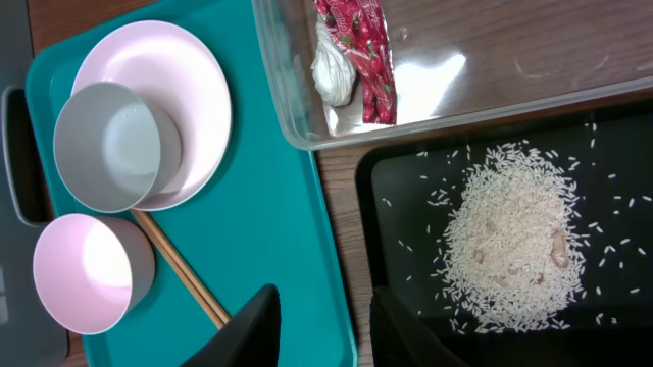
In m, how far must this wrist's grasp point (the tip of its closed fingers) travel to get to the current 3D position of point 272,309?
0.015

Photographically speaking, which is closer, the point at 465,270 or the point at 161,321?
the point at 465,270

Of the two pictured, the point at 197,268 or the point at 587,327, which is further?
the point at 197,268

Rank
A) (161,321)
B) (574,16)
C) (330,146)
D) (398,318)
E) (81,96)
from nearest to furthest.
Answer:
1. (398,318)
2. (330,146)
3. (574,16)
4. (81,96)
5. (161,321)

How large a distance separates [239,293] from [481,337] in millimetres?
230

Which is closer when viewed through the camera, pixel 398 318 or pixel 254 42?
pixel 398 318

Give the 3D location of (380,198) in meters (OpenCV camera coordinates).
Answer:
(0.051, 0.015, 0.301)

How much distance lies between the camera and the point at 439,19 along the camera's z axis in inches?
11.16

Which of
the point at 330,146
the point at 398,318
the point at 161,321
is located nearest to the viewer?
the point at 398,318

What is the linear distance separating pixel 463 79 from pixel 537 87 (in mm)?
58

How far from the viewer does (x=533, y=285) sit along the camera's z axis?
0.903 feet

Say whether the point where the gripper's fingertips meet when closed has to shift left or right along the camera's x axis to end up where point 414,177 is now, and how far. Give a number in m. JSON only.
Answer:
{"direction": "right", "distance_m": 0.081}

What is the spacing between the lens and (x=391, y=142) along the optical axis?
29.5 cm

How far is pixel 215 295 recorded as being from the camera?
342 mm

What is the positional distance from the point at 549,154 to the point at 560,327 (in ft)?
0.476

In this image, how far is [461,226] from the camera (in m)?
0.285

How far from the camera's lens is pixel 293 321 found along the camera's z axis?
0.325 m

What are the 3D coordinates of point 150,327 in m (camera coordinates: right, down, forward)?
(-0.191, 0.161, 0.361)

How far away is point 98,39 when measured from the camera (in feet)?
1.145

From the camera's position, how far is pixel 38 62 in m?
0.358

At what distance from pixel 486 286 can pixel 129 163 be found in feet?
1.209

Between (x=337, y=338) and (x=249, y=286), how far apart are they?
10.0 centimetres

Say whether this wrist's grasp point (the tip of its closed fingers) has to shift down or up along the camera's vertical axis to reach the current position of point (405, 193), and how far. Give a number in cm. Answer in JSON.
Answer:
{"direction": "up", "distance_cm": 2.5}

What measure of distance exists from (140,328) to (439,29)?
431 millimetres

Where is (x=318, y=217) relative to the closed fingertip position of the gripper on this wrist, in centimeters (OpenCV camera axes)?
(-0.4, -0.1, 21.9)

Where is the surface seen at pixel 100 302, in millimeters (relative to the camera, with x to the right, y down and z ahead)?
(-238, 128, 349)

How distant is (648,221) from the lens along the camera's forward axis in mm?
257
